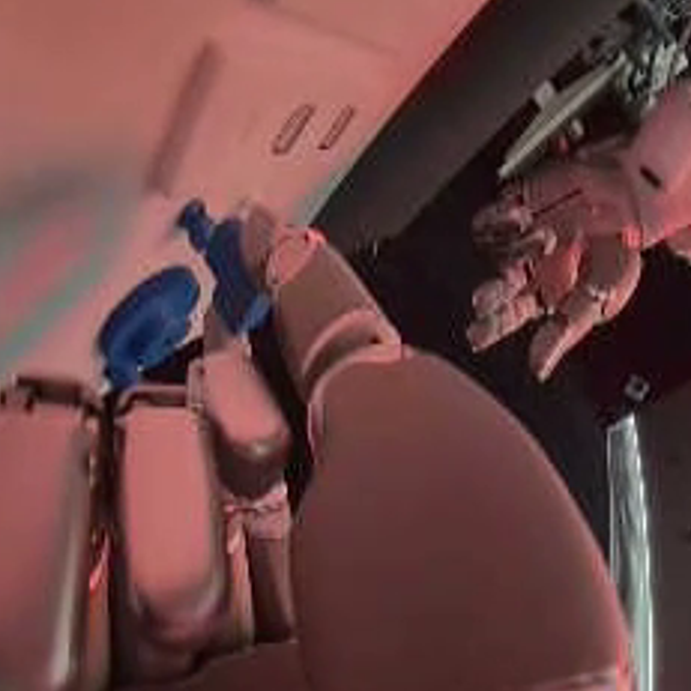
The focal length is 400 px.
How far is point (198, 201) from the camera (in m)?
0.165
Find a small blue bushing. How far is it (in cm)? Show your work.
Location: (151, 321)
Opposite edges: (106, 366), (193, 279)
Span in the image = √((193 - 106)² + (366 - 279)²) = 123 px
Actual span ≈ 6.0 cm
Depth = focal length · actual span / span in the image = 400 · 6.0 / 123 = 19.5 cm
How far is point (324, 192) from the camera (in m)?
0.275
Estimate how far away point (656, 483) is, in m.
1.792
